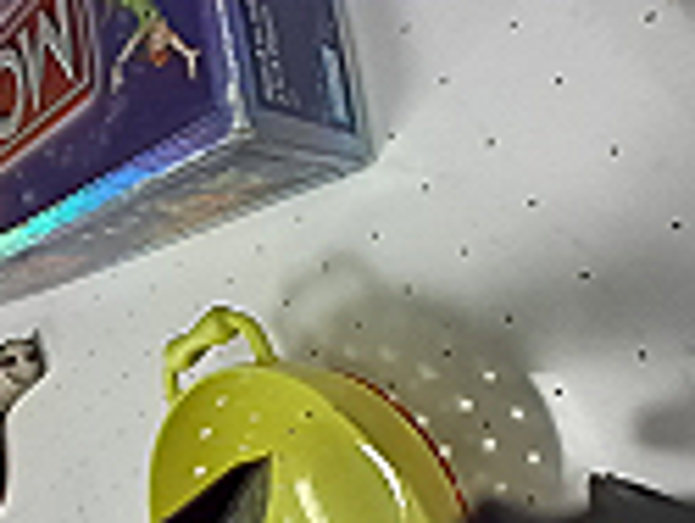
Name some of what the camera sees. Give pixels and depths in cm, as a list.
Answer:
- colander (286, 447): 19.8 cm
- game box (91, 125): 16.3 cm

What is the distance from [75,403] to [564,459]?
275 mm

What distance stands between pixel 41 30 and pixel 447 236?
6.28 inches

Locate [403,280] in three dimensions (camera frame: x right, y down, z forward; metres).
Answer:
(0.019, 0.006, 0.167)

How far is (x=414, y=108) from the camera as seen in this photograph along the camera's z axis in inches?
6.40

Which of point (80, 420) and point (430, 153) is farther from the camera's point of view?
point (80, 420)

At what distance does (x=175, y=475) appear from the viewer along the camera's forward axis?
0.628 ft

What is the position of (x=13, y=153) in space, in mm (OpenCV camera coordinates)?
(-127, -41, 192)

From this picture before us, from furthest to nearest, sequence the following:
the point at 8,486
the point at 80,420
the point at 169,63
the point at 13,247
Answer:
the point at 8,486 > the point at 80,420 > the point at 13,247 > the point at 169,63

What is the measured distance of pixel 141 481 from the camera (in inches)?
10.28

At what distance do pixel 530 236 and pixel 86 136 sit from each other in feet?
0.47

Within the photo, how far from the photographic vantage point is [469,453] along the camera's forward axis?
0.516ft

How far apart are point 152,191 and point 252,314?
69 mm

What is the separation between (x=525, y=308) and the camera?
0.14m

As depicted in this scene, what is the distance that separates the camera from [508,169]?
0.478 ft

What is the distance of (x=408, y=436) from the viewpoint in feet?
0.45

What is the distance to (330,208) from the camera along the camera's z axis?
184mm

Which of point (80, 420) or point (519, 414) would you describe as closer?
point (519, 414)
